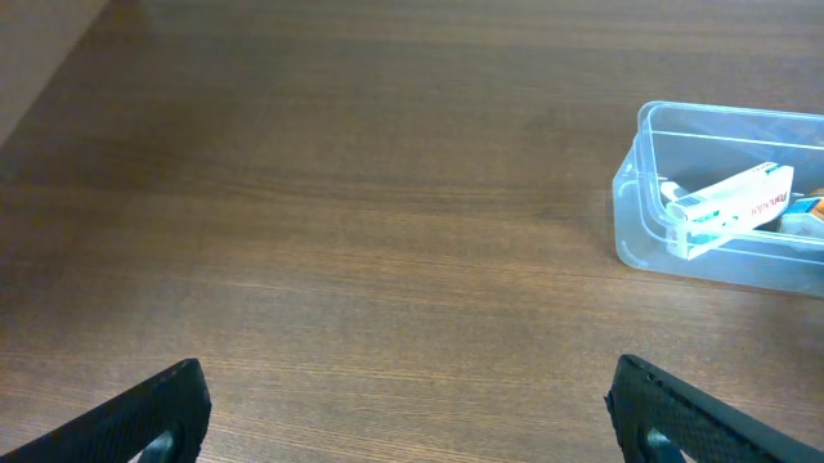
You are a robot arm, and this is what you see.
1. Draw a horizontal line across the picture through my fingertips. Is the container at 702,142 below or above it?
above
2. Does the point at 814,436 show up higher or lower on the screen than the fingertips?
lower
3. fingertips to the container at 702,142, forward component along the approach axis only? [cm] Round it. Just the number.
32
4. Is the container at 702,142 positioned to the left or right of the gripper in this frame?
right
